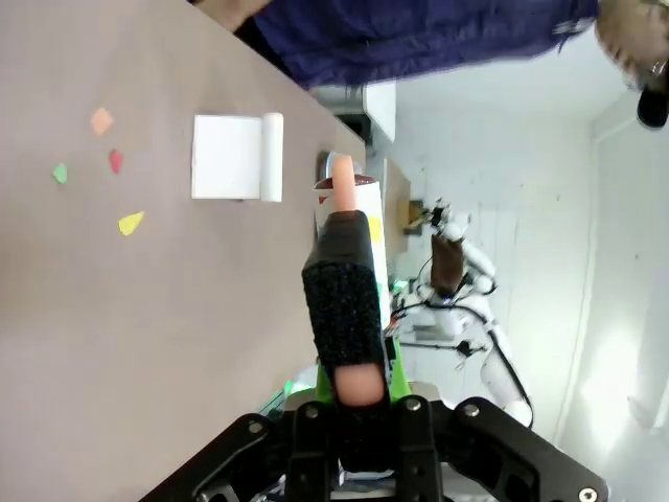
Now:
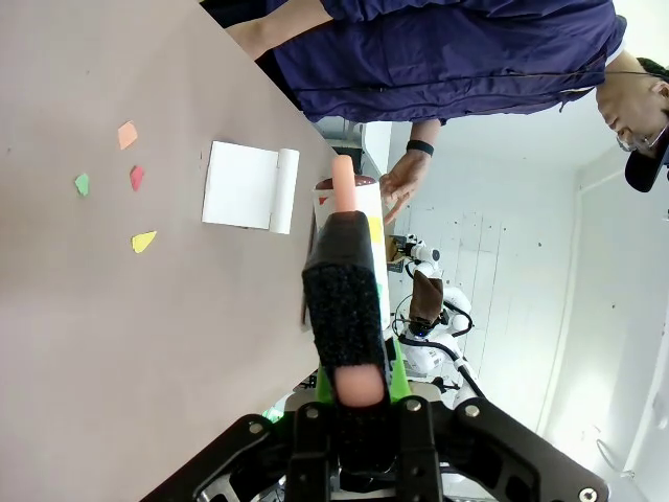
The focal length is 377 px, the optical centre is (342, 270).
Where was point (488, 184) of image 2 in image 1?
[502, 141]
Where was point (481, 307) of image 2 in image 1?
[504, 266]
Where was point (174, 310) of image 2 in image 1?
[170, 288]
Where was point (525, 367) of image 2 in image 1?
[552, 324]
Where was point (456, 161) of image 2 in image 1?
[467, 120]
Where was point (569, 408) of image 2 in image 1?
[598, 364]
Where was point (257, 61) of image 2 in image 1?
[239, 34]
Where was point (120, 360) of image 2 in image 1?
[118, 342]
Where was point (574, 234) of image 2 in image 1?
[592, 186]
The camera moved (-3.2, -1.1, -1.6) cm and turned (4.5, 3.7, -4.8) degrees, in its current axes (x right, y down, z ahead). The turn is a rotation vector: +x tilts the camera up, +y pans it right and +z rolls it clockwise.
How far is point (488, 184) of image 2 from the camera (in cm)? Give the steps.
Same point in image 1: (502, 141)
Lens distortion: too large to triangulate
Estimated depth ≈ 390.3 cm
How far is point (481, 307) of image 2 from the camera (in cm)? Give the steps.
Same point in image 1: (504, 266)
Lens distortion: too large to triangulate
Estimated depth ≈ 384.1 cm
